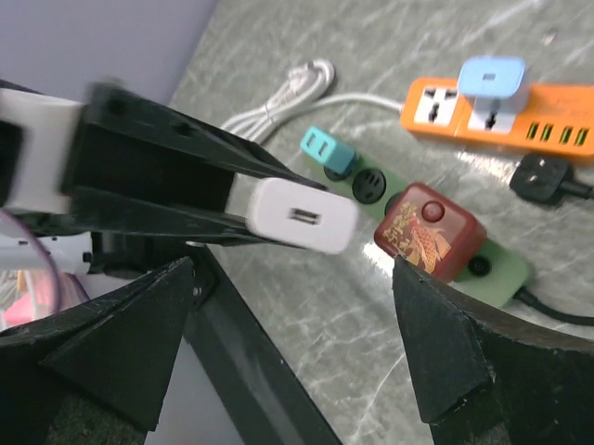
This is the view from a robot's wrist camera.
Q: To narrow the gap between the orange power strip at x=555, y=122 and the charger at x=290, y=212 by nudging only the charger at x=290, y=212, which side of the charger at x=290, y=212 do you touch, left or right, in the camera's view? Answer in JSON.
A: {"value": "left"}
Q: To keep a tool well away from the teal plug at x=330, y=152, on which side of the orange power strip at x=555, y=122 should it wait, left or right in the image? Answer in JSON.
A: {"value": "right"}
